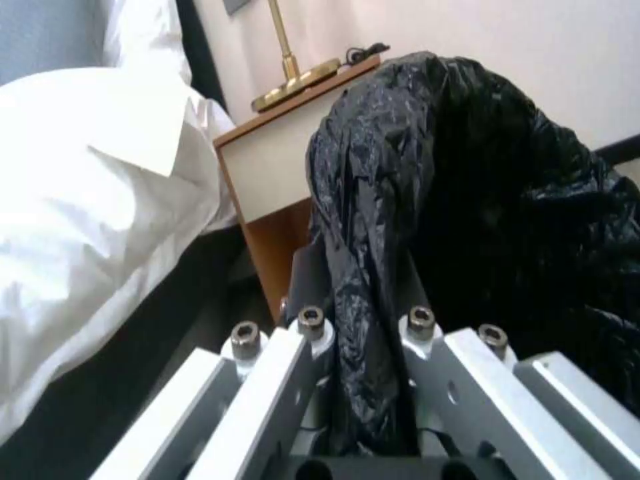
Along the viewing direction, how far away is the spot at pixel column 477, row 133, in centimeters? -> 16.5 centimeters
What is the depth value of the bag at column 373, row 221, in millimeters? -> 110 millimeters
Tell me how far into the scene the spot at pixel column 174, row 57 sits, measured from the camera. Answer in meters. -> 0.864 meters
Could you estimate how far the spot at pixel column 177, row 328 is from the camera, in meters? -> 0.645 meters
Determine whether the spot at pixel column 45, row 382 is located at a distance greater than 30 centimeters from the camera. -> yes
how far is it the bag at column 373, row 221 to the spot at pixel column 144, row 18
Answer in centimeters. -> 95.7 centimeters
